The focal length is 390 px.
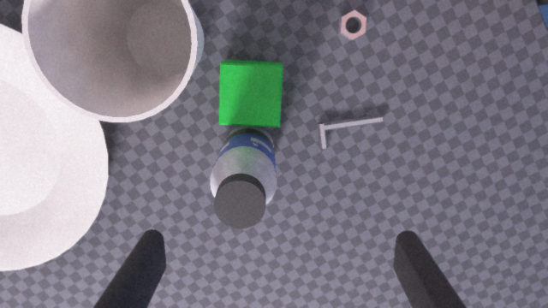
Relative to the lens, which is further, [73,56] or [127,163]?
[127,163]

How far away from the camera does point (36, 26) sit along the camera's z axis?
208 millimetres

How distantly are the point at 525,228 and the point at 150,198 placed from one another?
34.9 cm

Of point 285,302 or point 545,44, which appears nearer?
point 545,44

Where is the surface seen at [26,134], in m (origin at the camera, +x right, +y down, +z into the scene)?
(-0.208, -0.016, 0.328)

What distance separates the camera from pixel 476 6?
0.31 m

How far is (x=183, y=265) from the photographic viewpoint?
0.37 metres

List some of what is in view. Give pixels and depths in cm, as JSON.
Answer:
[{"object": "hex key", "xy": [344, 125], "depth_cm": 32.9}, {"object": "bottle", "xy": [244, 177], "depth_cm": 22.6}, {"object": "cube", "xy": [250, 93], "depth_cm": 28.1}, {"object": "cup", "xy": [113, 53], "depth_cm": 28.5}, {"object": "nut", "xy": [360, 22], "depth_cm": 30.4}]

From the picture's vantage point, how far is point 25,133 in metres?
0.33

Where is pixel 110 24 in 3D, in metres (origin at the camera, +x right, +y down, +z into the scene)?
(-0.118, -0.093, 0.281)

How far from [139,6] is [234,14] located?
0.239 ft

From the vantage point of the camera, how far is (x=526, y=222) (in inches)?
14.33

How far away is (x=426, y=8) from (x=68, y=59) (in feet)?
0.86

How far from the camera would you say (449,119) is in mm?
335

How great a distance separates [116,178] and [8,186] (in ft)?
0.30

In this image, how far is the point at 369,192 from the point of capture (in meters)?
0.35

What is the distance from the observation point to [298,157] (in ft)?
1.12
